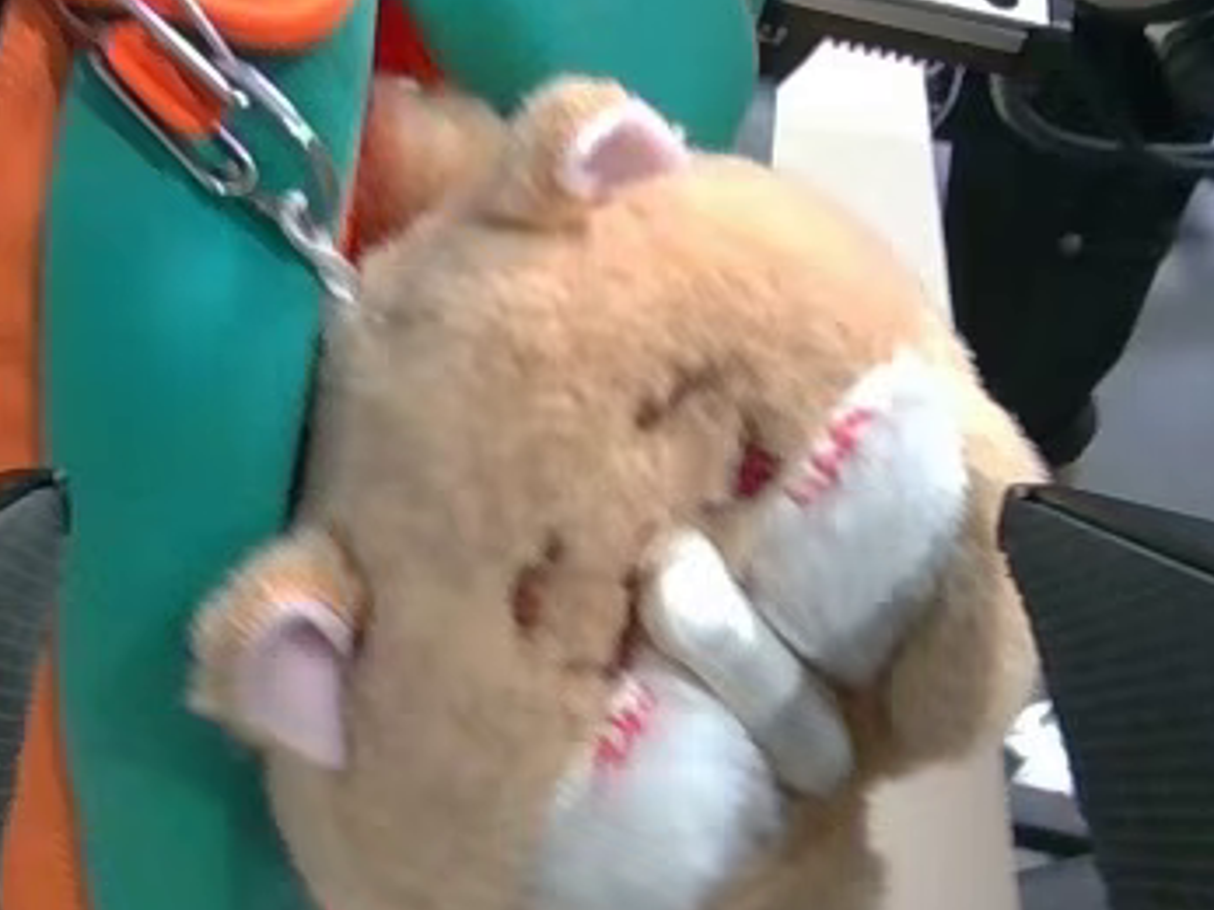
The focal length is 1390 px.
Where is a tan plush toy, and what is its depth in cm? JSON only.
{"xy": [634, 582], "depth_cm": 11.3}
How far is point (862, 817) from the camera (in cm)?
12.1
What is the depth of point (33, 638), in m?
0.094
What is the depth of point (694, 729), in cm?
11.3
